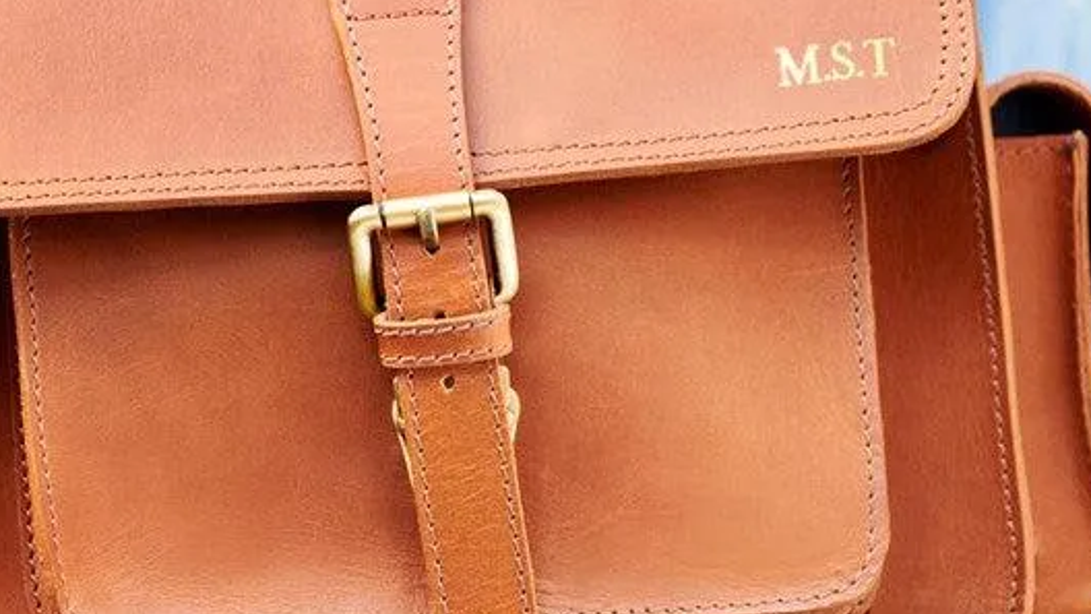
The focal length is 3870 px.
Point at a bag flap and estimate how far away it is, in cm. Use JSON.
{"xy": [240, 34], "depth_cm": 92.9}
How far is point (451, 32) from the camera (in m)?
0.921
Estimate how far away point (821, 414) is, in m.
0.944
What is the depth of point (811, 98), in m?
0.934
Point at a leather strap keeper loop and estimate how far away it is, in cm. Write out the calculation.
Pixel: (445, 340)
Endpoints: (377, 348), (509, 333)
Size in pixels = sqrt((509 - 377)^2 + (348 - 333)^2) = 133 px
Actual size: about 3.1 cm
Distance = focal length * actual size / size in pixels = 3870 * 3.1 / 133 = 90.2 cm
